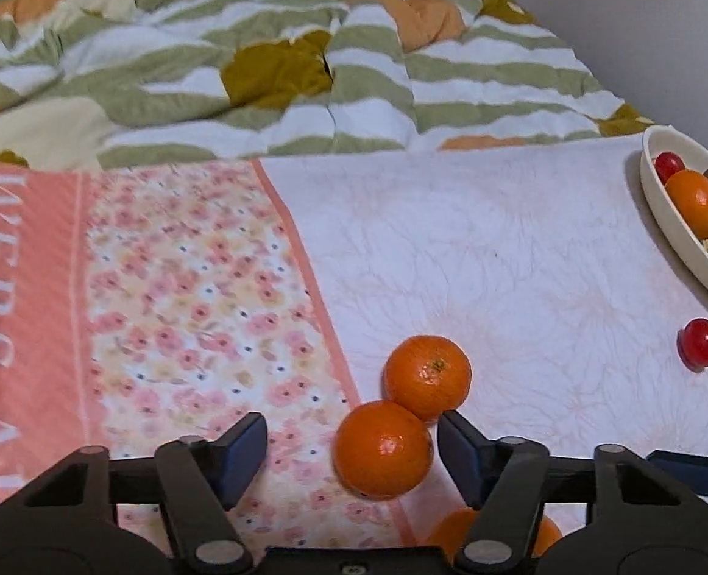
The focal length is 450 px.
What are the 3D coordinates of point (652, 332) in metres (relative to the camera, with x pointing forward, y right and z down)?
(0.244, 0.190, 0.026)

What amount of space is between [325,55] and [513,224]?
0.474m

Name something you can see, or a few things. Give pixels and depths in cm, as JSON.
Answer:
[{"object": "smooth tablecloth", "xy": [507, 260], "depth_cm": 24.7}, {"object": "cream bowl", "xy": [682, 254], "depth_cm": 27.4}, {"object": "floral cloth", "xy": [172, 309], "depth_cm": 19.3}]

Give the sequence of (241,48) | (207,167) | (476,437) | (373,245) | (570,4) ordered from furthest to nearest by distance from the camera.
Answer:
(570,4) > (241,48) > (207,167) > (373,245) > (476,437)

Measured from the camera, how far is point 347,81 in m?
0.534

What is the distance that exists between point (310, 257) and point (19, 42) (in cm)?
72.1

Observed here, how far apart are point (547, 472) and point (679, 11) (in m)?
1.110

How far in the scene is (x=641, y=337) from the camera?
240 mm

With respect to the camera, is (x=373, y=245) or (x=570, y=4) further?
(x=570, y=4)

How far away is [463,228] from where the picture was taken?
0.253 metres

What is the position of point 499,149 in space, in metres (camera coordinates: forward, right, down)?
(0.342, 0.117, -0.112)

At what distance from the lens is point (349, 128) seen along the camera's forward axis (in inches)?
19.73

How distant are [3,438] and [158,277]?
105mm

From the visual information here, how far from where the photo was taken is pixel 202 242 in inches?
8.50

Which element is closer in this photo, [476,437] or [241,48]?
[476,437]

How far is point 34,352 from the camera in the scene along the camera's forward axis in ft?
0.551

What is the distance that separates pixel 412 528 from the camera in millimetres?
164

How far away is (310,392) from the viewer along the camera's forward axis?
0.187 meters
